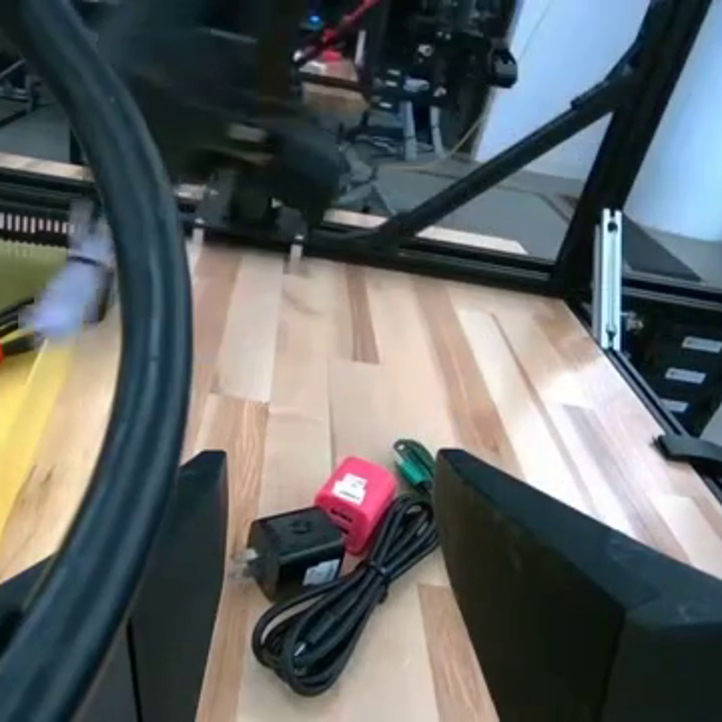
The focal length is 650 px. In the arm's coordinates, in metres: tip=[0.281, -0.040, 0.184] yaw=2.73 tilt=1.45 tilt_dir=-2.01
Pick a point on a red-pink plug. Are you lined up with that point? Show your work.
Red-pink plug: pixel (357, 494)
Going straight down, the gripper lands: below the image
Gap right in the image ≈ 0.058 m
Gap up in the image ≈ 0.189 m
Image right, in the arm's axes = (cos(yaw), sin(yaw)) = (cos(2.73), sin(2.73)) = (-0.916, 0.400)
Image up, in the arm's axes = (-sin(yaw), cos(yaw)) = (-0.400, -0.916)
Move = gap right × image right + gap up × image up = 0.058 × (-0.916, 0.400) + 0.189 × (-0.400, -0.916) = (-0.129, -0.150) m
New position = tip + move = (0.281, -0.040) + (-0.129, -0.150) = (0.152, -0.190) m
Distance to move = √((-0.129)² + (-0.150)²) = 0.198 m
Lined up (within 0.02 m)? 0.198 ≥ 0.02, so no
